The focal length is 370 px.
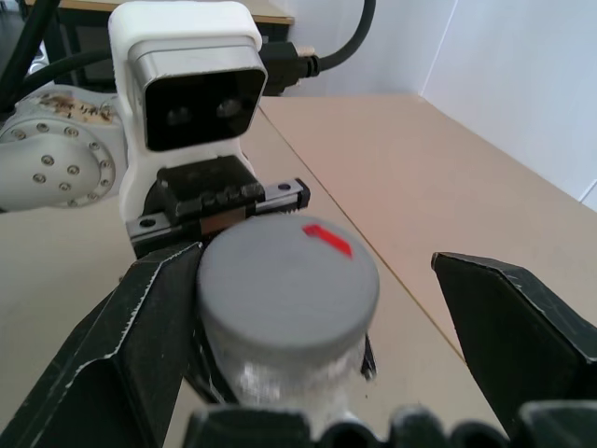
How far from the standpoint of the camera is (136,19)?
0.10m

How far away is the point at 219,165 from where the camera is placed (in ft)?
0.50

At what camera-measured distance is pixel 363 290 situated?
9.7cm

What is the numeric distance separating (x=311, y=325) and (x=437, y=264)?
0.04m

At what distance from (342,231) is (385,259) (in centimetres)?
31.6

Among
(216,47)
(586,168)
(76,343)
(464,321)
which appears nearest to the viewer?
(76,343)

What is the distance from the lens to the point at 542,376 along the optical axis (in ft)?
0.21

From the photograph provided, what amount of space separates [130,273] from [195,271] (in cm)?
2.0

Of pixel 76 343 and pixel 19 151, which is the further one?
pixel 19 151

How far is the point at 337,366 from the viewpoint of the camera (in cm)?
9.3

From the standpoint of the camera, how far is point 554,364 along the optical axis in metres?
0.06

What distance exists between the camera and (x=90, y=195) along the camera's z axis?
20.4 cm

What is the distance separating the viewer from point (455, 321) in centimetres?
9.1

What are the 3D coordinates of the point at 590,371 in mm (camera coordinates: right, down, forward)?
(46, 23, 56)

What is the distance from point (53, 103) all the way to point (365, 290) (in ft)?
0.57

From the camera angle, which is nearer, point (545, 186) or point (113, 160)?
point (113, 160)

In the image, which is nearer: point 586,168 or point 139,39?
point 139,39

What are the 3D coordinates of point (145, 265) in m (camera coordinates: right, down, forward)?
(-0.030, 0.009, 0.075)

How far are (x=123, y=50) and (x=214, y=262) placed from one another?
0.222 ft

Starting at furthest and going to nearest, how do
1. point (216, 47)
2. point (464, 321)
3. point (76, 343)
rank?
point (216, 47) > point (464, 321) > point (76, 343)

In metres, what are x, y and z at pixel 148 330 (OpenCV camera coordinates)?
(-0.026, 0.019, 0.065)

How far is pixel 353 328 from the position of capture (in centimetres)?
8.8
